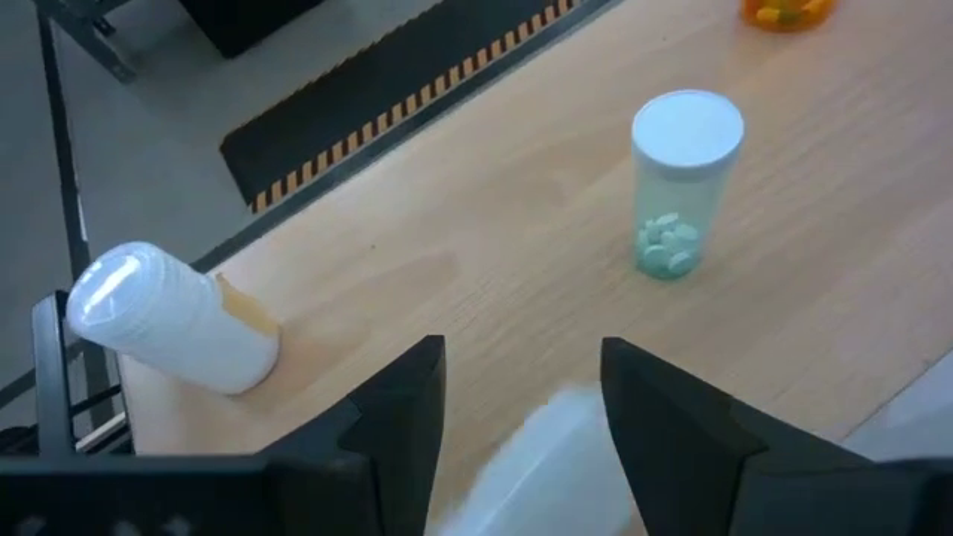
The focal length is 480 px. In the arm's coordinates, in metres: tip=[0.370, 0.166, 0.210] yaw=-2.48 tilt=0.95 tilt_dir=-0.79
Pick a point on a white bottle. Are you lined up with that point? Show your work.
White bottle: at (166, 319)
Going straight down, the gripper lands at: (541, 424)
Error right in the image ≈ -0.105 m
Error up in the image ≈ 0.022 m
Image right, in the arm's axes = (cos(yaw), sin(yaw)) = (cos(-2.48), sin(-2.48)) = (-0.789, -0.614)
Image up, in the arm's axes = (-sin(yaw), cos(yaw)) = (0.614, -0.789)
Move = error right × image right + error up × image up = -0.105 × (-0.789, -0.614) + 0.022 × (0.614, -0.789) = (0.096, 0.047) m
Goal = tip + move = (0.370, 0.166) + (0.096, 0.047) = (0.466, 0.213) m
Length of the move = √(0.096² + 0.047²) = 0.107 m
Lined up (within 0.02 m)? 0.107 ≥ 0.02, so no
